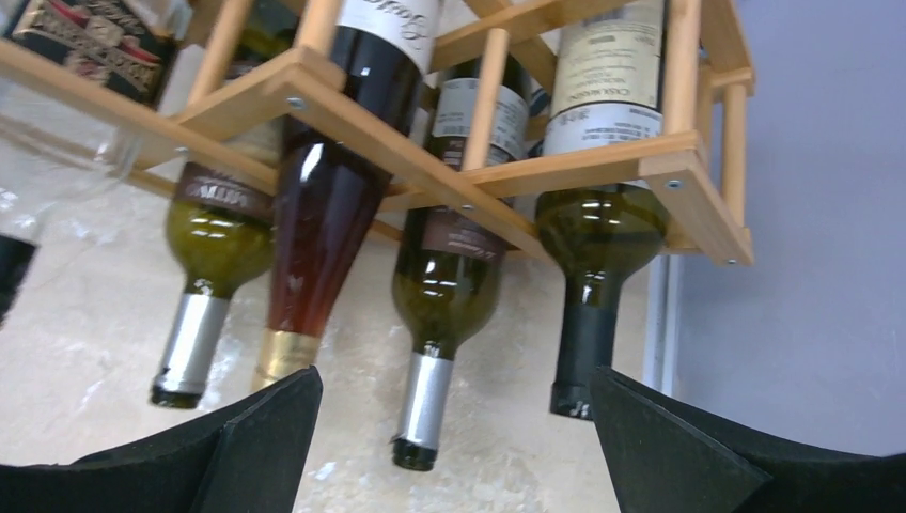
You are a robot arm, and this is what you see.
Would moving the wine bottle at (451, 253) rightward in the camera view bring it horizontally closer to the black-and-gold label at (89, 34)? no
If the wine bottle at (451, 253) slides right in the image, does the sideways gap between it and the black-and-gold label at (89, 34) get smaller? no
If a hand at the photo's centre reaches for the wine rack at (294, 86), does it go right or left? left
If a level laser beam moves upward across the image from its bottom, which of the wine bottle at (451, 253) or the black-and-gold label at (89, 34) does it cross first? the wine bottle
